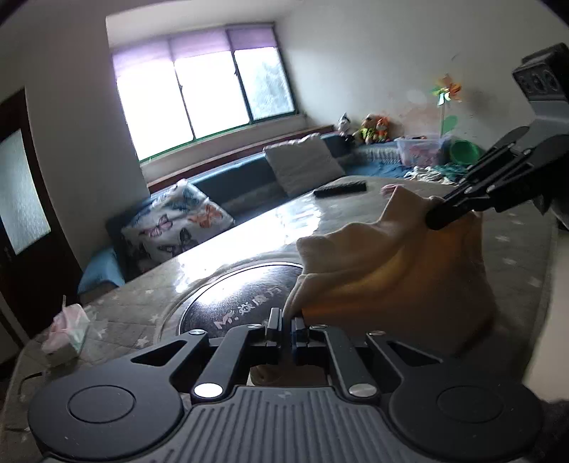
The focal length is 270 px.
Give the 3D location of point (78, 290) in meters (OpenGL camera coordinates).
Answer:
(-1.040, -0.201, -1.008)

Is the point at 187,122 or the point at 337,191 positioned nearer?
the point at 337,191

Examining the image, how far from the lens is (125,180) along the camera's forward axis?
1671 mm

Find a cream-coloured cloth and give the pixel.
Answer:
(391, 271)

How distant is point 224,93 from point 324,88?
1138 millimetres

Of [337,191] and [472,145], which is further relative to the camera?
[472,145]

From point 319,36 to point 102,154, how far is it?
2444 mm

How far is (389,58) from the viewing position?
5.706 ft

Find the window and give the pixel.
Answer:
(202, 96)

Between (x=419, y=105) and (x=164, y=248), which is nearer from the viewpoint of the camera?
(x=164, y=248)

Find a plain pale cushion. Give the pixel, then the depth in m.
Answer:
[302, 167], 2.147 m

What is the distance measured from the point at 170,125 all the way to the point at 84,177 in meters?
1.215

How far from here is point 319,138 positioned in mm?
2228

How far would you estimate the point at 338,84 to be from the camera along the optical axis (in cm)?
237.7

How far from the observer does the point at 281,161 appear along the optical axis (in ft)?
6.914

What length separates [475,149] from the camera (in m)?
1.504

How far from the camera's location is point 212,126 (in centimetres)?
261.9

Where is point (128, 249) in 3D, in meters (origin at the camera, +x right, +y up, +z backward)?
(-1.041, 0.007, -1.514)

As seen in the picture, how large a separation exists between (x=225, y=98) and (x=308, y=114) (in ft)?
3.399

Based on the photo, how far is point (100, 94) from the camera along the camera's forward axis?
4.436 feet
